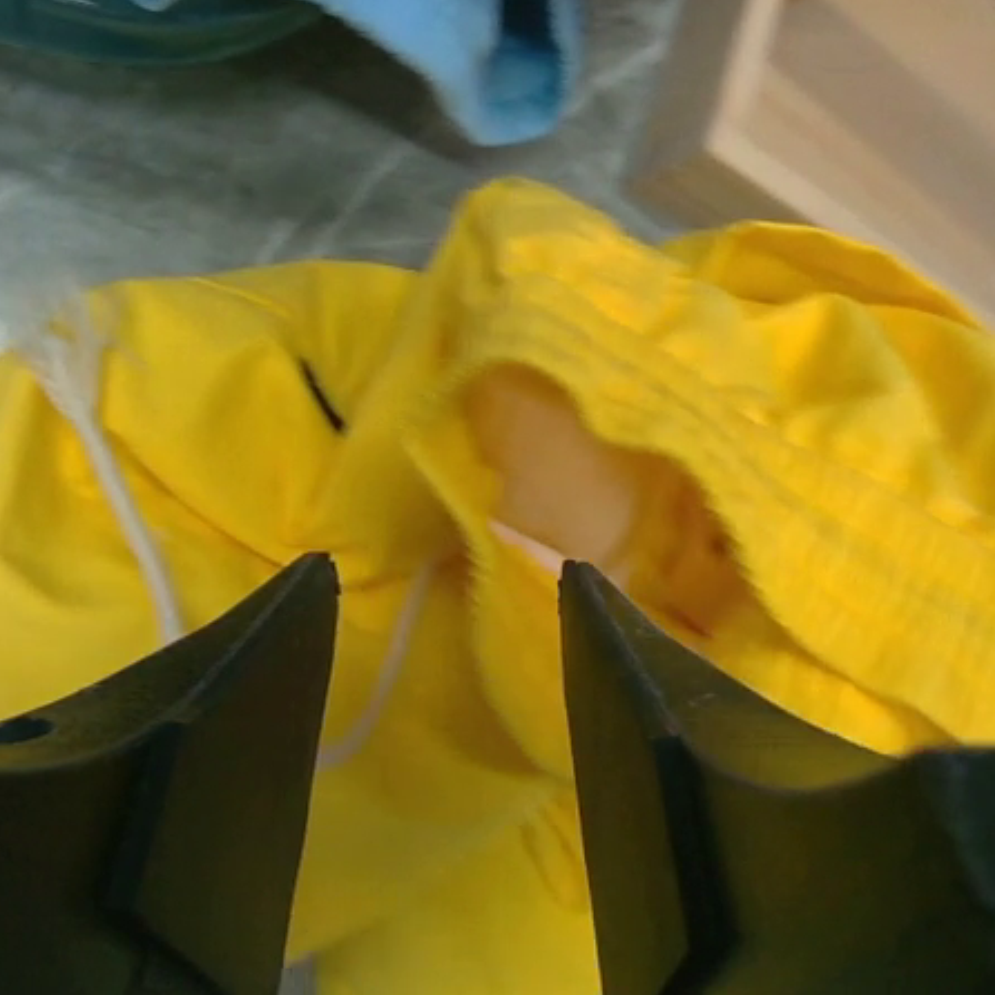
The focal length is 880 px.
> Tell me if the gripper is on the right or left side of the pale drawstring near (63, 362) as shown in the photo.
Right.
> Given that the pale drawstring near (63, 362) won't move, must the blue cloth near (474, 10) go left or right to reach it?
Left.
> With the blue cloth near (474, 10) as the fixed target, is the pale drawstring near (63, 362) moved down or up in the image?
Up.
